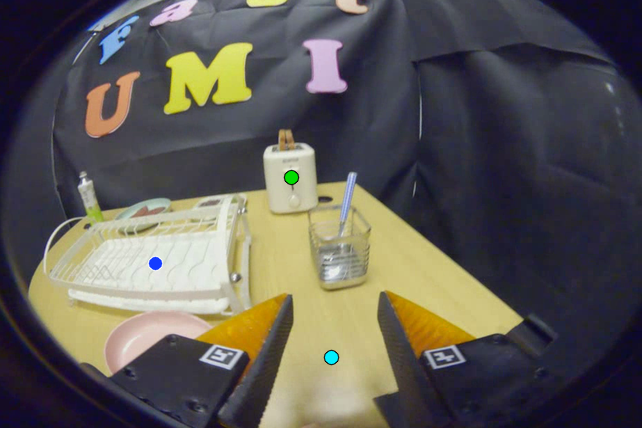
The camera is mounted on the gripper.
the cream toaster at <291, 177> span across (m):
0.116
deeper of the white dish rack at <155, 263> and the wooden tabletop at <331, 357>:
white dish rack
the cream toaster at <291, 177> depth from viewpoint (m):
0.494
